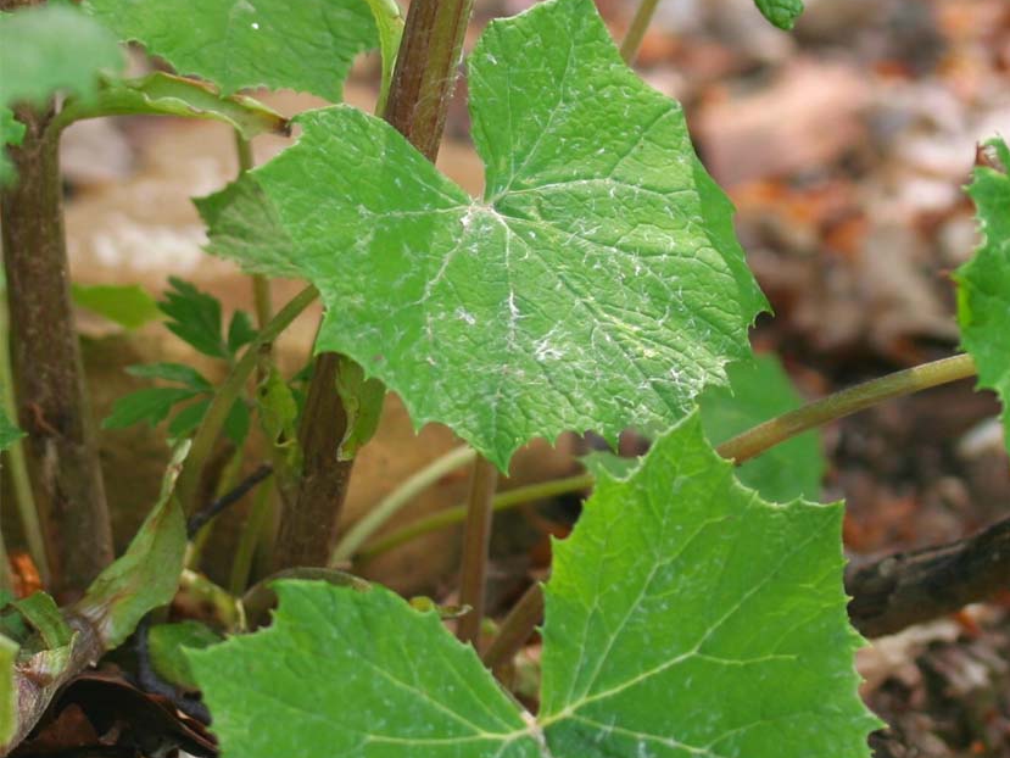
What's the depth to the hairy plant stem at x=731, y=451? The estimated depth of the hairy plant stem at x=731, y=451 from the camera is 55.9 cm.
